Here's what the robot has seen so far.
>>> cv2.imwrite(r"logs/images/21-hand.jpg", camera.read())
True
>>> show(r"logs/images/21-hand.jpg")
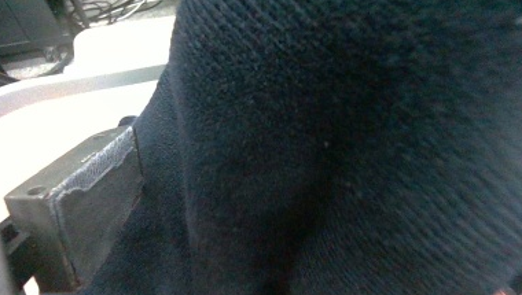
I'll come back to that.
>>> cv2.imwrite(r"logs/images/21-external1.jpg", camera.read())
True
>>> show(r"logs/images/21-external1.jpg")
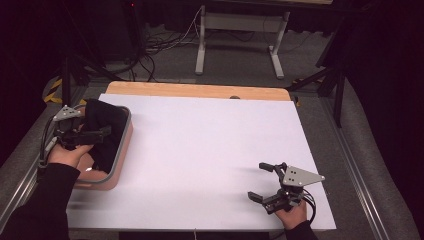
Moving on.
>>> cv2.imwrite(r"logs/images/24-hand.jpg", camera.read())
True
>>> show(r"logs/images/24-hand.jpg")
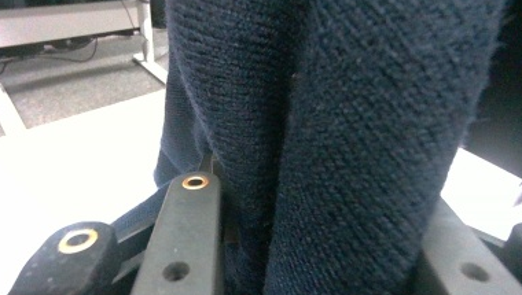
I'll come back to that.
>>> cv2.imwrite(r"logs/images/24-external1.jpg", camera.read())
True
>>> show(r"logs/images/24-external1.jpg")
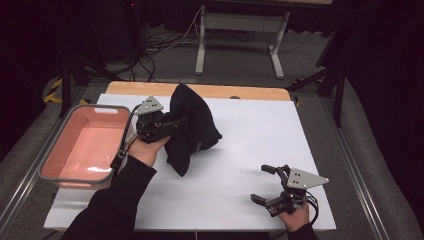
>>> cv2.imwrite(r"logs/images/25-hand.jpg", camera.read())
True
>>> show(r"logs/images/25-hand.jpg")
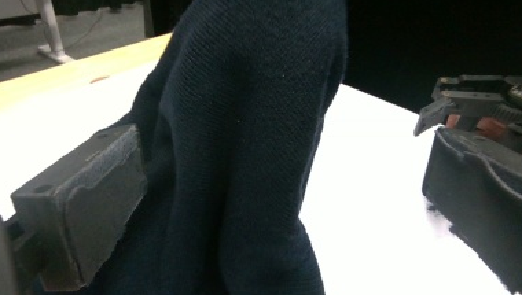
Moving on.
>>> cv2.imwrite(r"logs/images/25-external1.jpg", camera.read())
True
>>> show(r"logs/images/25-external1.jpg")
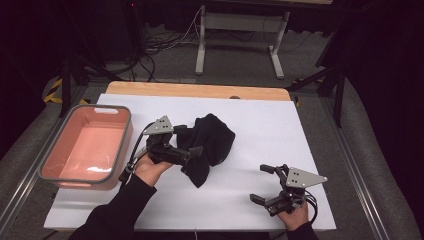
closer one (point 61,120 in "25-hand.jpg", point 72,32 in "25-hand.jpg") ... point 61,120 in "25-hand.jpg"
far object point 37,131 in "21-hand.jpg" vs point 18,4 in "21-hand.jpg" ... point 18,4 in "21-hand.jpg"
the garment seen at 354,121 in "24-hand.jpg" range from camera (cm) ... 5.1
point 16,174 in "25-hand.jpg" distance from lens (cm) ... 26.5
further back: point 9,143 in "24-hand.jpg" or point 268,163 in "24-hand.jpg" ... point 9,143 in "24-hand.jpg"
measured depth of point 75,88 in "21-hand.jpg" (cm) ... 15.4
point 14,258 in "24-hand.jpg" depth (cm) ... 24.6
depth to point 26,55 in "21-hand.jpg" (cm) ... 127.9
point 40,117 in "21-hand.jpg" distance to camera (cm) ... 15.3
